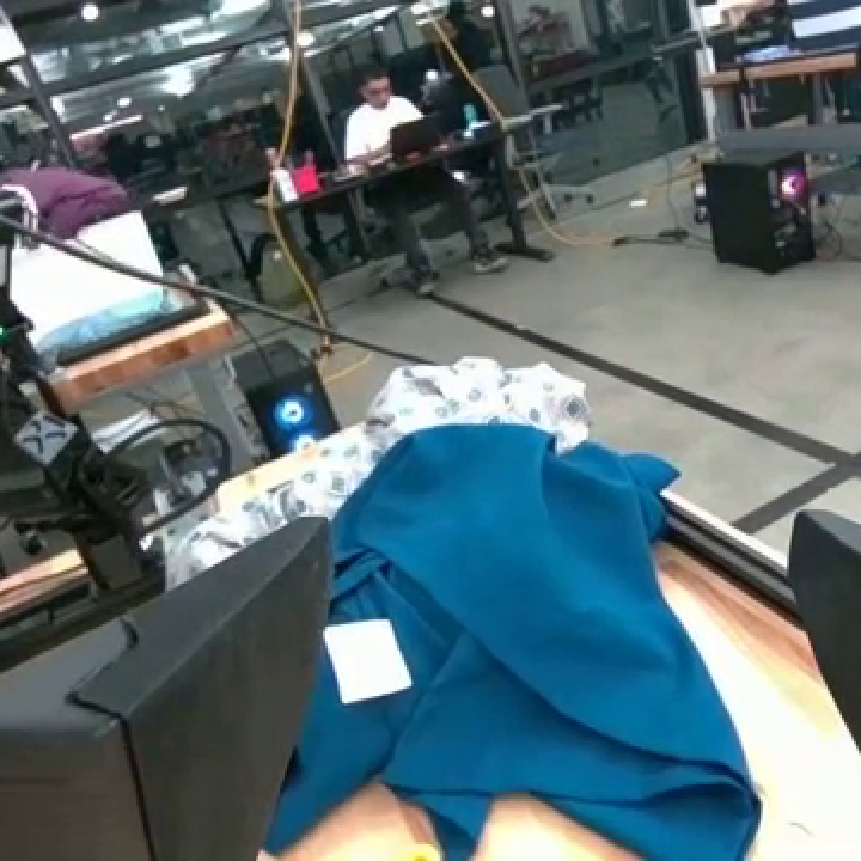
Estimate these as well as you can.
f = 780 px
I need to know whether the blue cloth at (560,706) is less than 60 centimetres from the hand's fingertips. Answer yes or no.
Yes.
